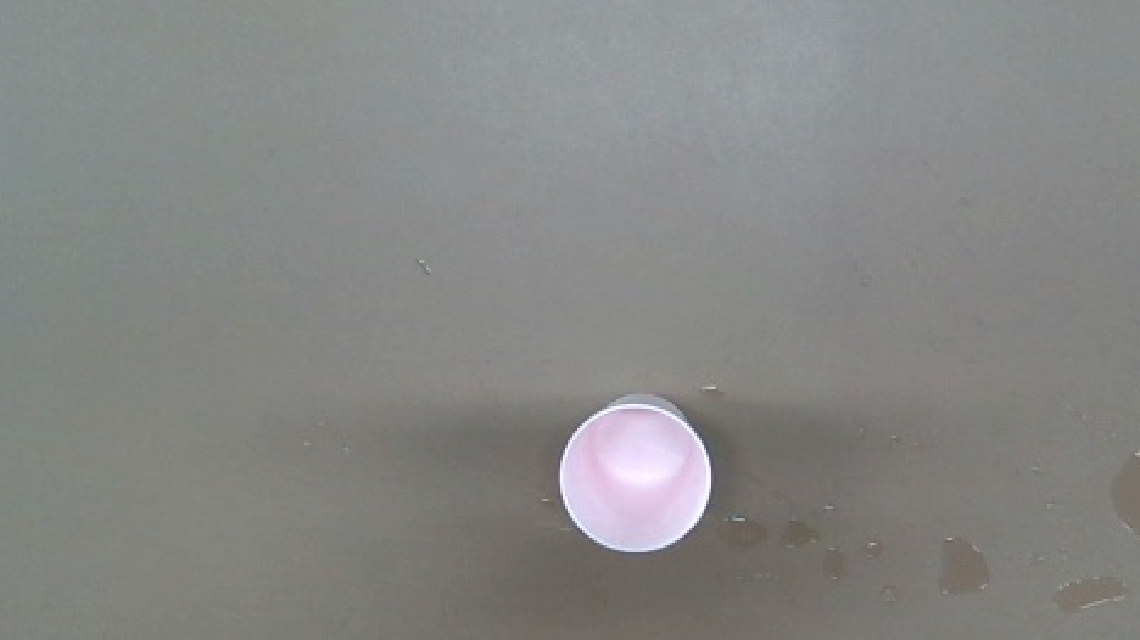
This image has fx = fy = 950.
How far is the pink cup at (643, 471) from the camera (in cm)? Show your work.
Actual size ≈ 8.7 cm
Edges: (570, 516), (700, 438)
Size in the image = √((700 - 570)² + (516 - 438)²) = 152 px
Distance = focal length · actual size / size in the image = 950 · 8.7 / 152 = 54.4 cm
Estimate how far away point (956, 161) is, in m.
0.53
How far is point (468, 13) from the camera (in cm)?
52.0
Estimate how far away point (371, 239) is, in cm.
53.8
